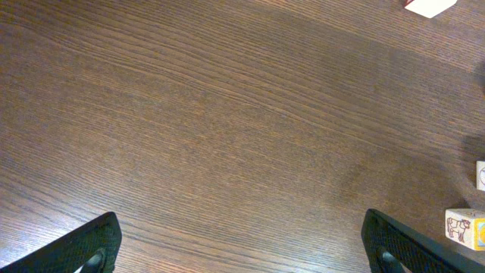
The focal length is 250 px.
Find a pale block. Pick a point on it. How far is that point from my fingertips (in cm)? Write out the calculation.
Where the fingertips would meet: pixel (241, 224), depth ≈ 9.5 cm
Pale block: pixel (464, 219), depth ≈ 23.8 cm
Ahead = object depth - fingertip depth = 23.8 - 9.5 = 14.3 cm
Right of the fingertips ≈ 21.7 cm
Down from the fingertips ≈ 4.7 cm
Straight-line distance = √(ahead² + right² + down²) = √(14.3² + 21.7² + 4.7²) = 26.4 cm
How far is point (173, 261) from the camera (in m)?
0.25
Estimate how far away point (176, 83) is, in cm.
25.1
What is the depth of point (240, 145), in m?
0.25
